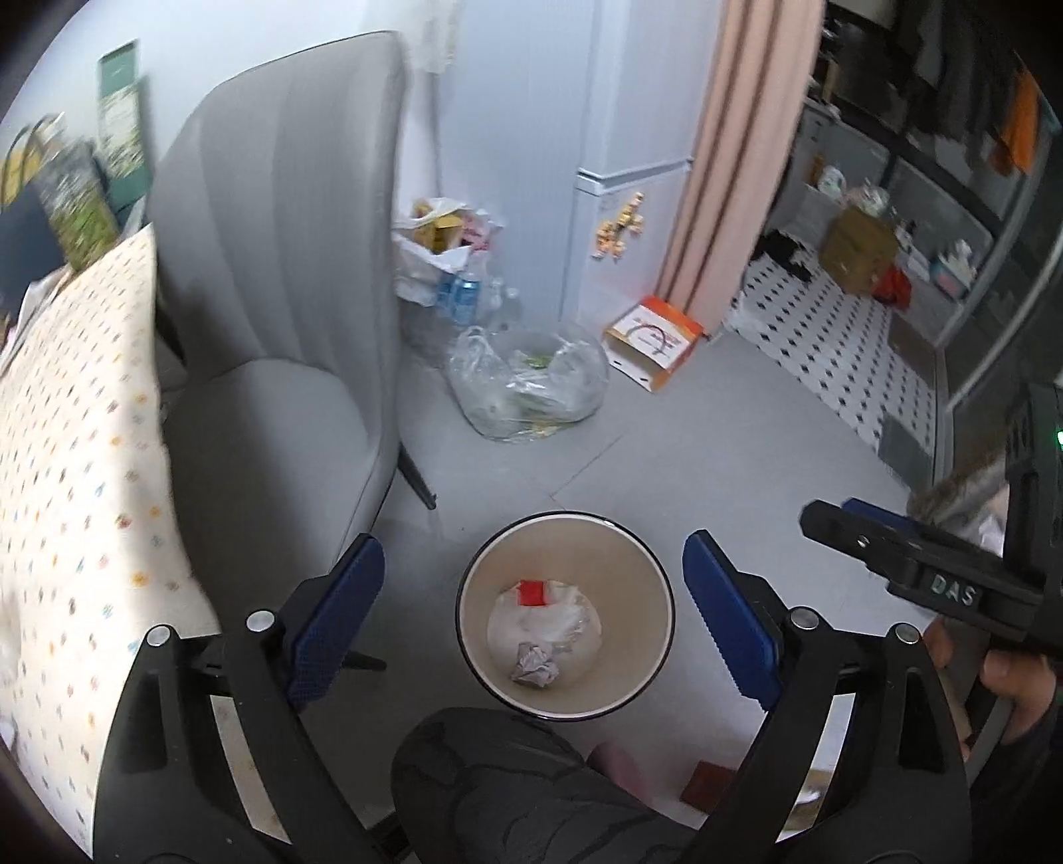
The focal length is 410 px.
> Can I get the width of the orange box? In mm, please. Tell me briefly.
221 millimeters, roughly.
> Do you think the orange box or the fridge is closer to the camera? Answer in a sentence.
The fridge is nearer the lens.
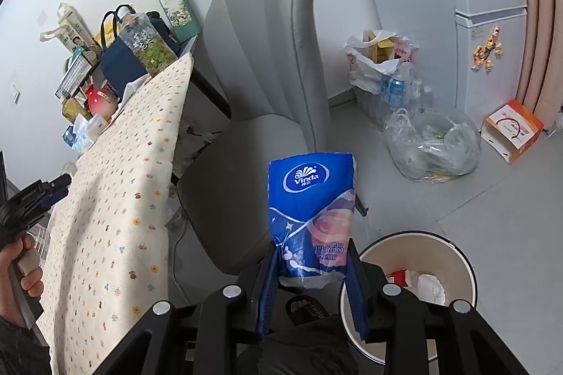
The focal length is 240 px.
> Can I get the width of the blue plastic Vinda tissue wrapper? In mm, please. Tell me briefly.
43 millimeters, roughly.
> Do you think the blue plastic Vinda tissue wrapper or the floral cloth is closer to the camera? Answer in a sentence.
The blue plastic Vinda tissue wrapper is nearer the lens.
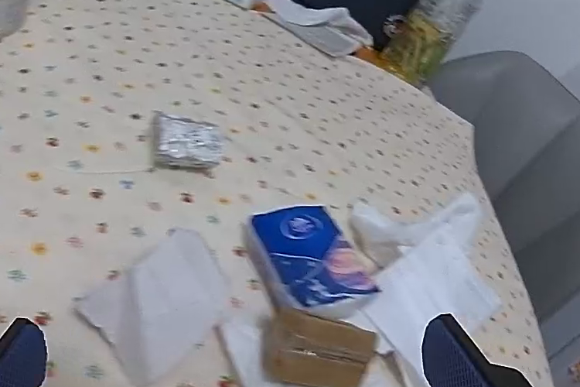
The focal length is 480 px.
> Can I get the width of the white tissue located at (169,299)? In mm, please. Tell me briefly.
60 millimeters, roughly.
> Do you think the white tissue located at (169,299) or the tissue box located at (311,271) is closer to the camera? Answer in a sentence.
The white tissue is nearer the lens.
